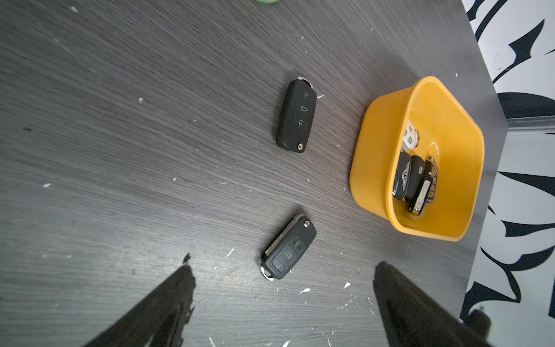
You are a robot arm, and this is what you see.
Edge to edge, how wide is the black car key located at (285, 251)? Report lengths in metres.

About 0.032 m.

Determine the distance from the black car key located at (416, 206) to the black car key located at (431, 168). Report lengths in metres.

approx 0.075 m

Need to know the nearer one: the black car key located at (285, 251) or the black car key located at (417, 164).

It looks like the black car key located at (285, 251) is nearer.

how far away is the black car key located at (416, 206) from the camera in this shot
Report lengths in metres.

Somewhere near 0.303 m.

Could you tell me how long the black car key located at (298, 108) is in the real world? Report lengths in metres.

Best guess, 0.069 m.

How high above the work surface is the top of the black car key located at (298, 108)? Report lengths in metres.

Its top is 0.016 m up.

